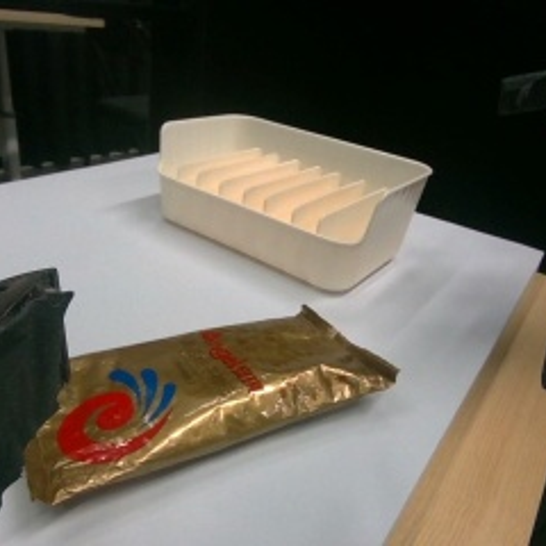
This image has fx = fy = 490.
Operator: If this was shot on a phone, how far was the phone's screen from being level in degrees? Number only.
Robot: 63
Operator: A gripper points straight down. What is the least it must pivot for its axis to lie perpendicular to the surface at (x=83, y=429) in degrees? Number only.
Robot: 1
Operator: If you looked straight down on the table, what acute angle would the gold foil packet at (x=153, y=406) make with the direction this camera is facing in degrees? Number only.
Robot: 54
